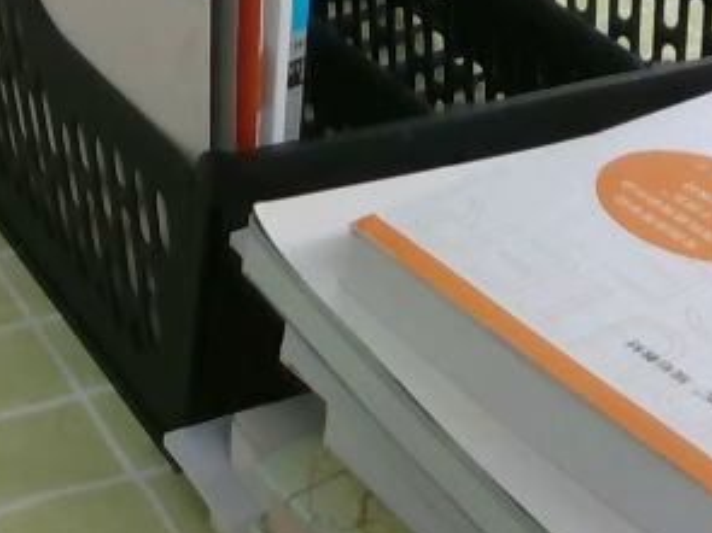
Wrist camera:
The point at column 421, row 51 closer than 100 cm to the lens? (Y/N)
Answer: Y
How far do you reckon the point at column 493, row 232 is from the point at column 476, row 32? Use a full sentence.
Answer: The distance of the point at column 493, row 232 from the point at column 476, row 32 is about 295 mm.
